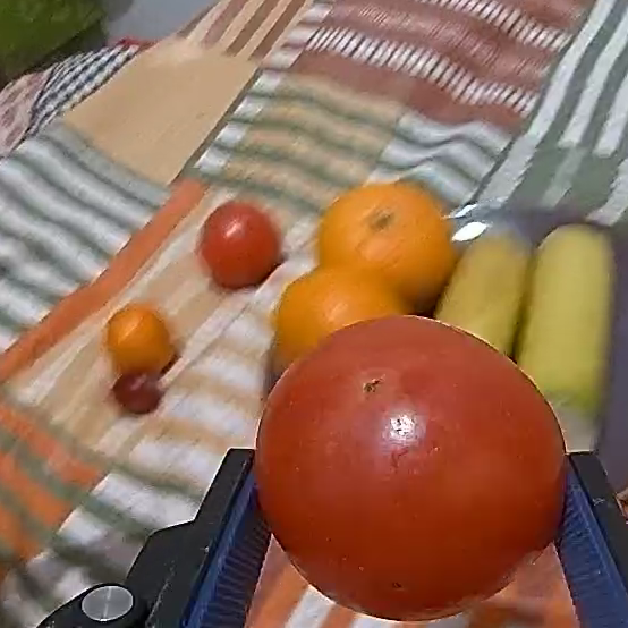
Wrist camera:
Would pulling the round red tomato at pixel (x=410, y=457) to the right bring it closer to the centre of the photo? no
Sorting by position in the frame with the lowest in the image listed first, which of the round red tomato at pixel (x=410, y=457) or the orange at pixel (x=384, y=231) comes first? the round red tomato
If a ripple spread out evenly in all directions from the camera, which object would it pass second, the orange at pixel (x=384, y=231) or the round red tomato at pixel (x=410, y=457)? the orange
